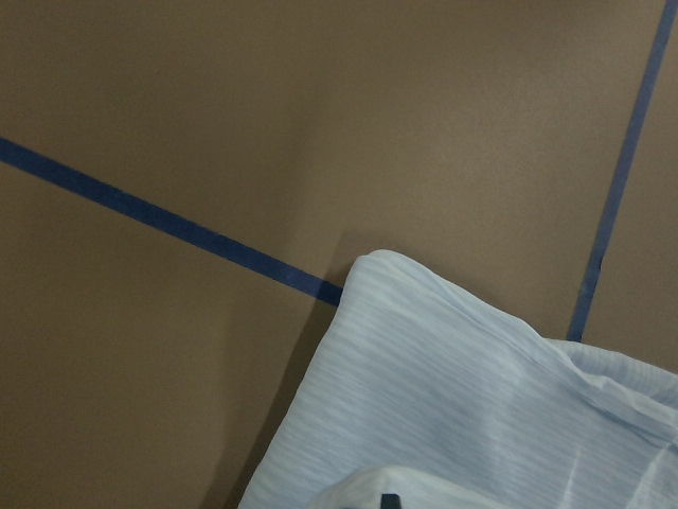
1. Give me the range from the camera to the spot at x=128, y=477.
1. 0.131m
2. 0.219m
2
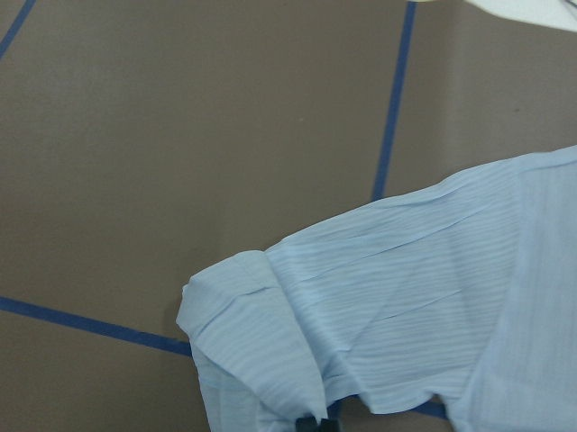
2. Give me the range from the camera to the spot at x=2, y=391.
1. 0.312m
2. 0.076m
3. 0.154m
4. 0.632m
1
